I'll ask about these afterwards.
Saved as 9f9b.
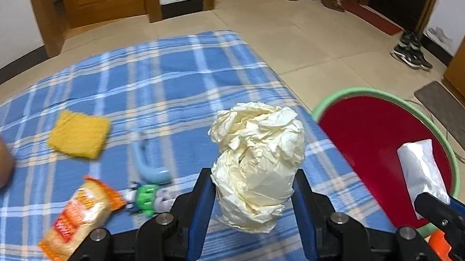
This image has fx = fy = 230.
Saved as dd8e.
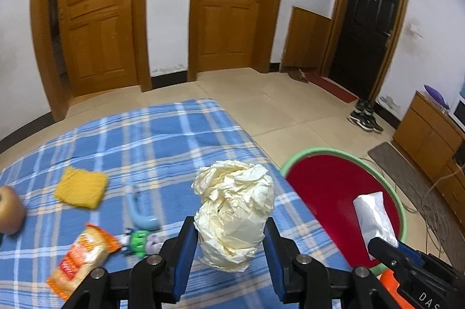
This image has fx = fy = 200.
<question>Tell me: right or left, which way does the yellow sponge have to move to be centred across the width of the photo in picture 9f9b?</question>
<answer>Right</answer>
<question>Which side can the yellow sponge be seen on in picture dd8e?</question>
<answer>Left</answer>
